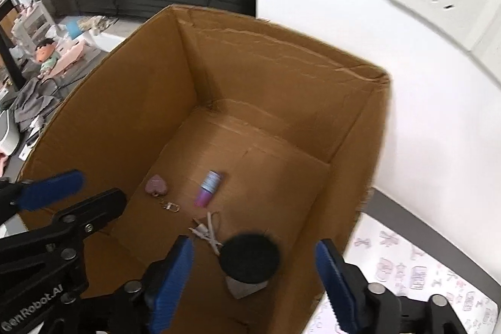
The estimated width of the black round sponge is 3.3 inches.
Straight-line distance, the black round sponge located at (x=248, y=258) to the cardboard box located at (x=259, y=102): 8.8 inches.
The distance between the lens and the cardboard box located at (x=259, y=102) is 13.2 inches.
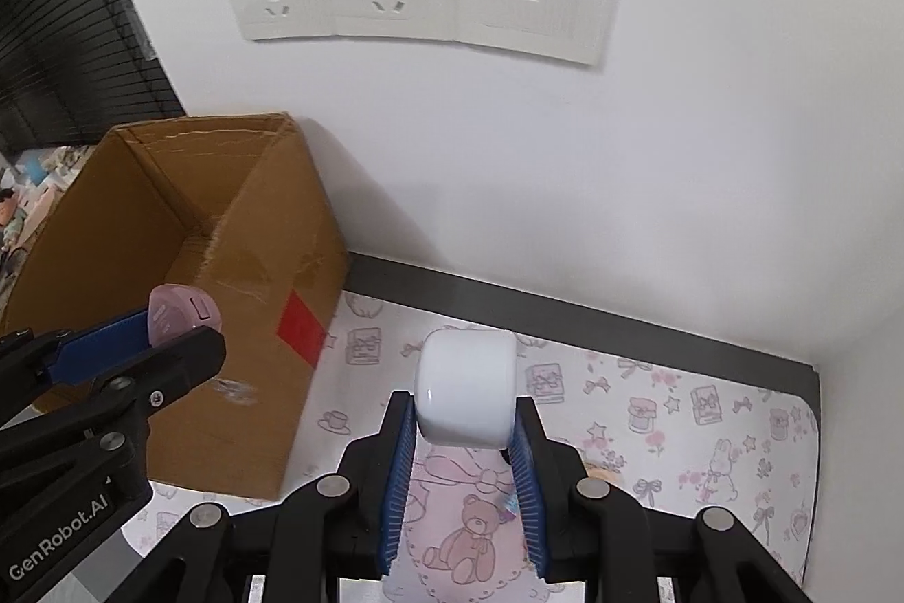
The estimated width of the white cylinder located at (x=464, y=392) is 1.1 inches.
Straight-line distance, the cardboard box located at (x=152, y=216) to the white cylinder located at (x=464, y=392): 20.3 inches.
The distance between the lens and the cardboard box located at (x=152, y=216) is 16.7 inches.
